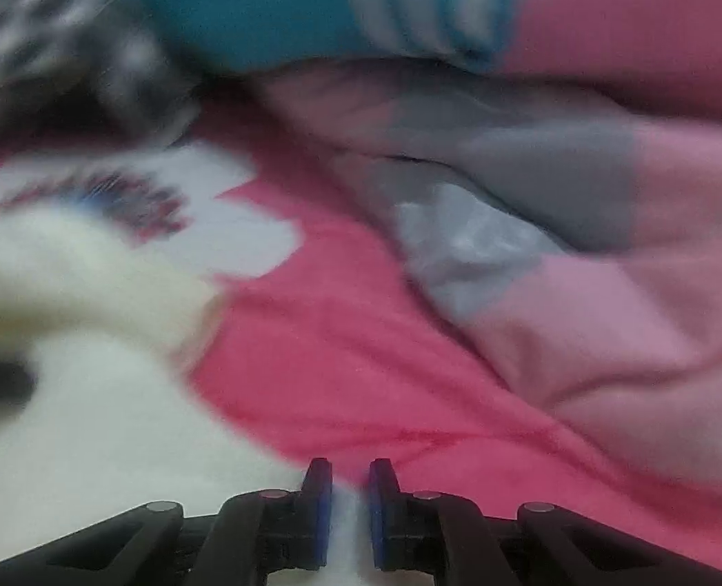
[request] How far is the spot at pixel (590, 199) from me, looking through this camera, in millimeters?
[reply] 185 millimeters.
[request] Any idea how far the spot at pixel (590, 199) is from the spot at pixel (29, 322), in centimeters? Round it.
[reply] 21 centimeters.
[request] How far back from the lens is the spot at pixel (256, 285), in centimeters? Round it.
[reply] 20 centimeters.
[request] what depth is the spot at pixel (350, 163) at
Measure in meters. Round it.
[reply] 0.29 meters.
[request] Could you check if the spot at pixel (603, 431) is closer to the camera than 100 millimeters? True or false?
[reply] False.
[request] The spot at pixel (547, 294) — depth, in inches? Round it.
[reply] 7 inches.
